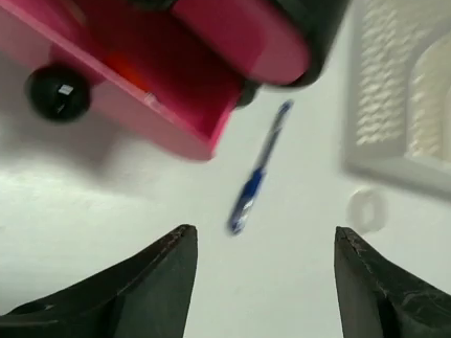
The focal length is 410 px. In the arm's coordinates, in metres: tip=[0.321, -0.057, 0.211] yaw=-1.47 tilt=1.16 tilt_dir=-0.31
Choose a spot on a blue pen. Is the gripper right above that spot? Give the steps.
Blue pen: at (250, 190)
Going straight down, the gripper lands at: (85, 235)
Offset right in the image: about 0.146 m
Offset up in the image: about 0.043 m
Image right, in the arm's axes = (cos(yaw), sin(yaw)) = (cos(-1.47), sin(-1.47)) = (0.101, -0.995)
Image up, in the arm's axes = (-sin(yaw), cos(yaw)) = (0.995, 0.101)
Move = offset right * image right + offset up * image up = 0.146 * (0.101, -0.995) + 0.043 * (0.995, 0.101) = (0.058, -0.141) m
Target = tip + move = (0.321, -0.057) + (0.058, -0.141) = (0.379, -0.198) m
Distance to move = sqrt(0.058^2 + (-0.141)^2) = 0.152 m
Lined up (within 0.02 m)? 0.152 >= 0.02, so no
